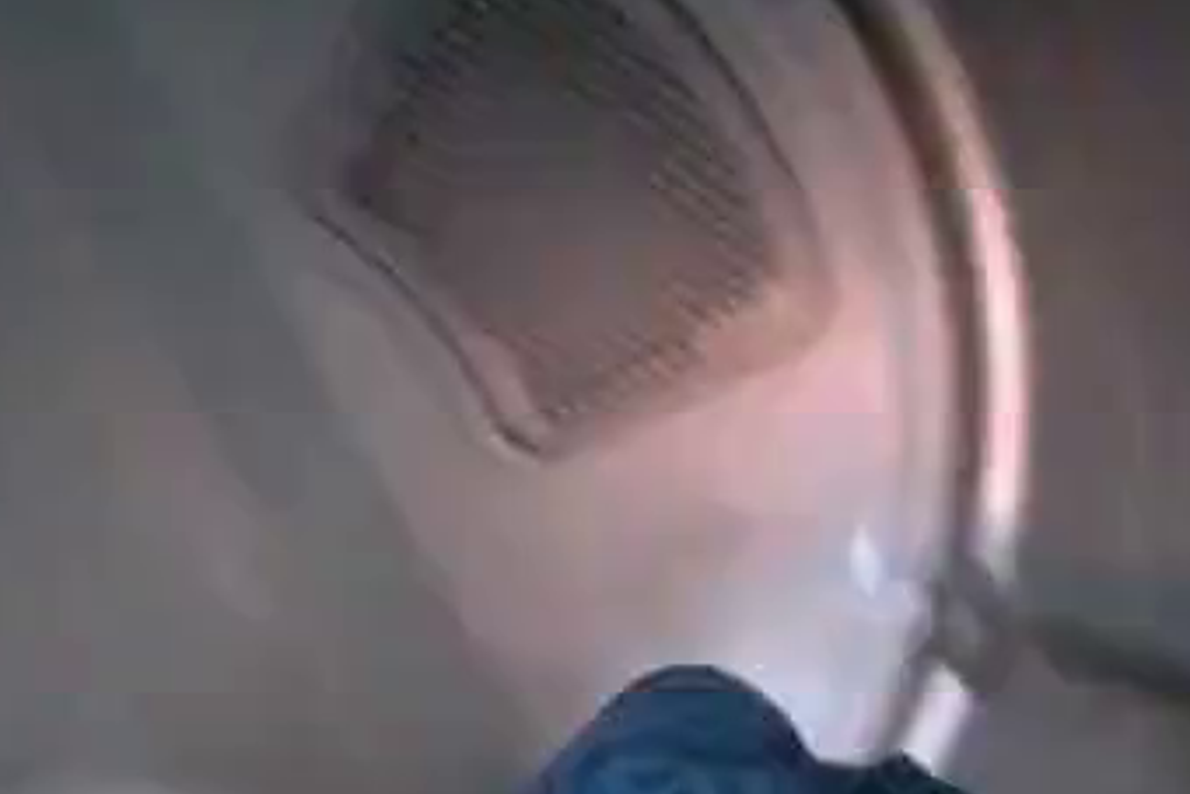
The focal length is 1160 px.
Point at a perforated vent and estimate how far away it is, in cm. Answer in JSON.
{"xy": [565, 187], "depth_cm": 49.5}
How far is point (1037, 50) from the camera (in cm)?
44.5
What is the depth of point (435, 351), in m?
0.502
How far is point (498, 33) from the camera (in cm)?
47.8
